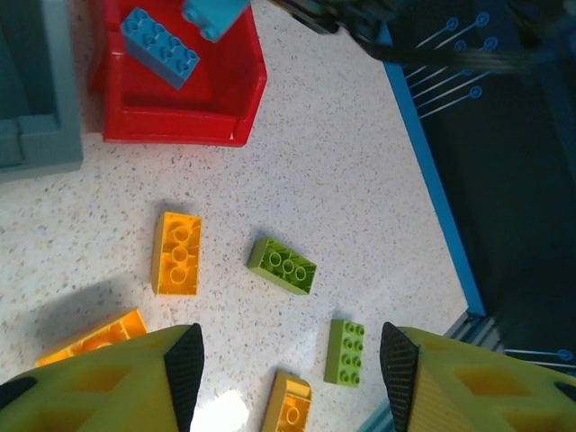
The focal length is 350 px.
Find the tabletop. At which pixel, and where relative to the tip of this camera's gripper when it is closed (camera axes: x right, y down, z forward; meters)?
(359,161), offset (0.094, -0.106, 0.374)

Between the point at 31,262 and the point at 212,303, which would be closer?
the point at 31,262

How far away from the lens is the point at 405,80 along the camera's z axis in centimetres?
59.9

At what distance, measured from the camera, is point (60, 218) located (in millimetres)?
248

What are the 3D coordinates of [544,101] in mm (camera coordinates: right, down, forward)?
(351, -156, 473)

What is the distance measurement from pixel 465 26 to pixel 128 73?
1.602 ft

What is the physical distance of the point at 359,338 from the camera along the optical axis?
0.373m

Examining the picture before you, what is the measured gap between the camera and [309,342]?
0.356 meters

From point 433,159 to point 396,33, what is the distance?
0.743 feet

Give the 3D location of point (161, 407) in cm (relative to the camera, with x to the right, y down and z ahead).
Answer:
(-2.4, 3.7, 6.7)

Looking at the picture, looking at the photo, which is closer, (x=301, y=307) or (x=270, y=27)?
(x=301, y=307)

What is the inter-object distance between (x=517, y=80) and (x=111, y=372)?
596 mm

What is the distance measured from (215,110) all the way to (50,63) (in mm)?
166

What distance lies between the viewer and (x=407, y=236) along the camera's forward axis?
0.498m

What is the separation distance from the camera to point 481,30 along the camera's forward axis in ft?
1.661

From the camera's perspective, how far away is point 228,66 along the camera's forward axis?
317 millimetres

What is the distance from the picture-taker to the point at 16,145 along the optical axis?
0.635ft

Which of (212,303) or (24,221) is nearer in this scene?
(24,221)
